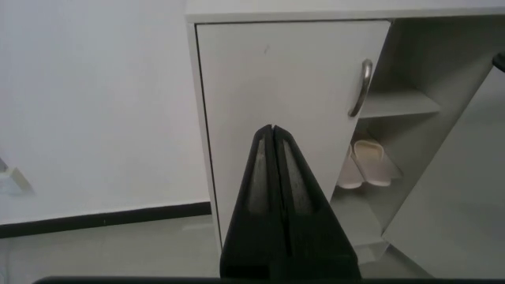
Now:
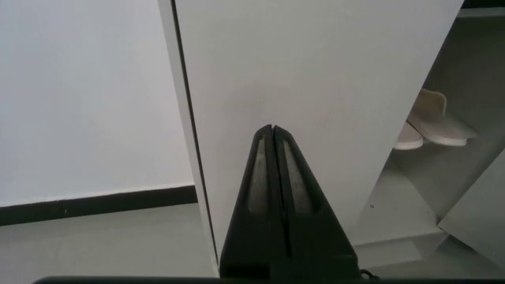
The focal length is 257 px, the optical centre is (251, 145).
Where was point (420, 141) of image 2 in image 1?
[359, 182]
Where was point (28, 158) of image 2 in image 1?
[84, 183]
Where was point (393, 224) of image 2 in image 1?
[350, 234]
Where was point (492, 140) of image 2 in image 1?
[409, 181]
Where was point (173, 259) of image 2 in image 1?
[189, 258]
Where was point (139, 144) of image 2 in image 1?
[165, 174]
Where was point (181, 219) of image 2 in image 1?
[193, 228]
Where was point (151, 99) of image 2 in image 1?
[177, 144]
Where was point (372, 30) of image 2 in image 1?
[312, 148]
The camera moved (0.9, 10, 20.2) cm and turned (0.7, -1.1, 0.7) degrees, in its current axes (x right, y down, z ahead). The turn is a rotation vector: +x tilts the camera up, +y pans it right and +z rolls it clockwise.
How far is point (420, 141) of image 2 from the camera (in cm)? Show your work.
Match in image 1: (359, 182)
Lens distortion: small
With the camera's turn undone = (359, 182) rotated by (-0.7, 1.1, -0.7) degrees = (366, 184)
Shift in x = 366 - 420 = -54 px
Pixels from centre = 366 - 251 = 115 px
Depth = (focal length * move right - pixels from centre * move ahead) / shift = (257 * 0.9 - 115 * 20.2) / (-54) = (231.3 - 2323) / (-54) = -2091.7 / (-54) = 38.7 cm
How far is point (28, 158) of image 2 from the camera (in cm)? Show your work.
Match in image 1: (84, 183)
Lens distortion: small
With the camera's turn undone = (84, 183) rotated by (-0.7, 1.1, -0.7) degrees = (91, 188)
Shift in x = 91 - 28 = 63 px
Pixels from centre = 91 - 251 = -160 px
Depth = (focal length * move right - pixels from centre * move ahead) / shift = (257 * 0.9 - (-160) * 20.2) / 63 = (231.3 - (-3232)) / 63 = 3463.3 / 63 = 55.0 cm
